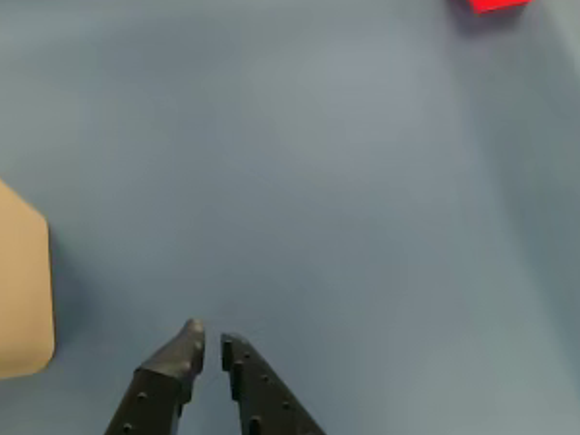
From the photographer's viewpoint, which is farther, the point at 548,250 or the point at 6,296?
the point at 548,250

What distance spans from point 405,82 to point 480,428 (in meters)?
0.19

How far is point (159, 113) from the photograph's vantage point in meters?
0.26

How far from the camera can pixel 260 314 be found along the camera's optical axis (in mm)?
239

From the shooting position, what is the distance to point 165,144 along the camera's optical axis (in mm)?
259

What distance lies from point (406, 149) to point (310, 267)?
3.48 inches

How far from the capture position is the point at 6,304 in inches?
6.47

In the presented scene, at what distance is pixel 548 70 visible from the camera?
316mm

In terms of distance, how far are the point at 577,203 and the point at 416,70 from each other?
0.11 m

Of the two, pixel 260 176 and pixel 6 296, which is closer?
pixel 6 296

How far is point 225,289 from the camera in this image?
0.24m

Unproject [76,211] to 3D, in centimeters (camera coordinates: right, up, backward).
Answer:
(-11.4, 0.3, -23.8)

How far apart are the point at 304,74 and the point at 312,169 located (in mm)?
60

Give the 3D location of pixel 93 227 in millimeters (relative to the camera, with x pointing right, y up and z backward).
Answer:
(-104, -5, -237)

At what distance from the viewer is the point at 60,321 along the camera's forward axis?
0.720 ft

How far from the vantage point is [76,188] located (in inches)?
9.51

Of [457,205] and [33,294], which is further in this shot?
[457,205]

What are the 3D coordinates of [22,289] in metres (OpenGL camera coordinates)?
(-0.114, -0.031, -0.183)

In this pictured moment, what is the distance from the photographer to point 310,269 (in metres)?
0.25

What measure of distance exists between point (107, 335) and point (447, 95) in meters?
0.23

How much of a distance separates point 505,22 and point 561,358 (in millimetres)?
196
